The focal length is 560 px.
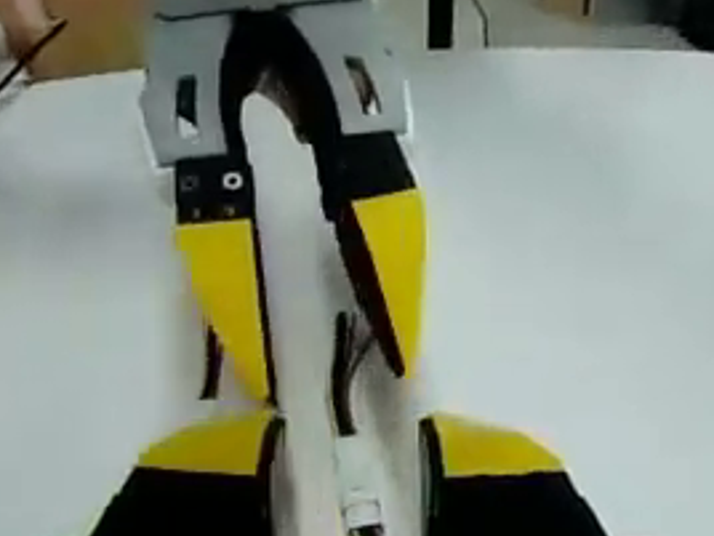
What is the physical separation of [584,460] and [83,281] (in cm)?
22.4

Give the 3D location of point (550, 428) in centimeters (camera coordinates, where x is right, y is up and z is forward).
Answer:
(6.6, -5.7, 18.3)

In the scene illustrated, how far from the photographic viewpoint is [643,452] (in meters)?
0.171

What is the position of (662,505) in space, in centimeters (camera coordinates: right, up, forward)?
(9.7, -8.1, 15.2)

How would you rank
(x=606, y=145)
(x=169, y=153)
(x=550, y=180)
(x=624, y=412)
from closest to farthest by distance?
1. (x=169, y=153)
2. (x=624, y=412)
3. (x=550, y=180)
4. (x=606, y=145)

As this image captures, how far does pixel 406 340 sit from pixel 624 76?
500 millimetres

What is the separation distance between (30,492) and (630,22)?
5156 millimetres

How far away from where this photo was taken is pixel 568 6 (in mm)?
4284

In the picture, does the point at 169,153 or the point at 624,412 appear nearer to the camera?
the point at 169,153

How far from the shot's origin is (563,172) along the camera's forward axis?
13.28 inches

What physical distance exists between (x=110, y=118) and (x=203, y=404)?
314 mm

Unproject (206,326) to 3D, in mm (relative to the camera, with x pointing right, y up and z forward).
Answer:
(-61, -25, 226)

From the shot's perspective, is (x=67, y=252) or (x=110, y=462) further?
(x=67, y=252)

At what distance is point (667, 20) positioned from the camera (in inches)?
159.72

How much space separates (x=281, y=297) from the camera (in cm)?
24.2

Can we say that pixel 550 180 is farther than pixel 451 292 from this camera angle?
Yes

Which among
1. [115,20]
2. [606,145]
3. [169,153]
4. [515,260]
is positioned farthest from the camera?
[606,145]

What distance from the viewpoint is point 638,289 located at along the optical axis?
24.2 cm

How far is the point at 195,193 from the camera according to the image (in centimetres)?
15.3

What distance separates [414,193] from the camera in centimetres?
15.9

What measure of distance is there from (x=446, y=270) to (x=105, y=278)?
0.159 meters

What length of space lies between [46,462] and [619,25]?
4939 millimetres

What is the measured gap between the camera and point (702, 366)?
0.652 feet
